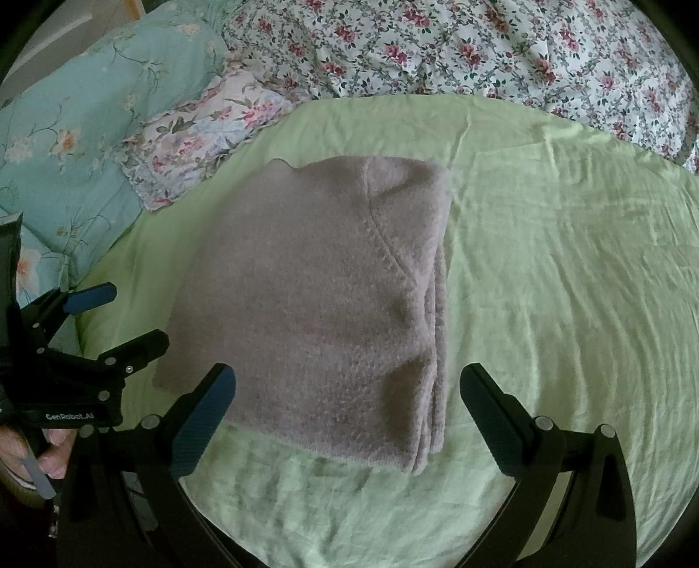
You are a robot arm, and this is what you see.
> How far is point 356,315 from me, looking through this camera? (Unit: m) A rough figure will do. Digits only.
0.17
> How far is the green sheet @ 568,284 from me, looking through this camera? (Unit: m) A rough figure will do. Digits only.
0.18
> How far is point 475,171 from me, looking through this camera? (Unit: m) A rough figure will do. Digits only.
0.29
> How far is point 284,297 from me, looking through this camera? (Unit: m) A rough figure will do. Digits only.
0.19
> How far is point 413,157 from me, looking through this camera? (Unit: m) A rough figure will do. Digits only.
0.31
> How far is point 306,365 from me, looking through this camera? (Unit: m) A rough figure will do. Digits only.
0.16
